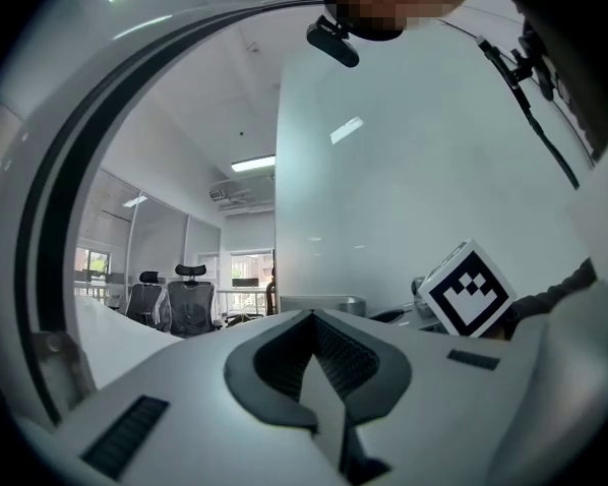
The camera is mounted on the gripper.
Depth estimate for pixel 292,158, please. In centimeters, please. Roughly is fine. 36 cm.
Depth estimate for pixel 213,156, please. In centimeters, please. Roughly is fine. 302 cm.
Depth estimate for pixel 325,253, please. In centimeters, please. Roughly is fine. 31 cm.
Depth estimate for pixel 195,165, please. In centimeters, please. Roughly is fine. 301 cm.
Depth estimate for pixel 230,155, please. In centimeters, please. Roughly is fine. 308 cm.
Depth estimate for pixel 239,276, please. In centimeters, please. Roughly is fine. 418 cm.
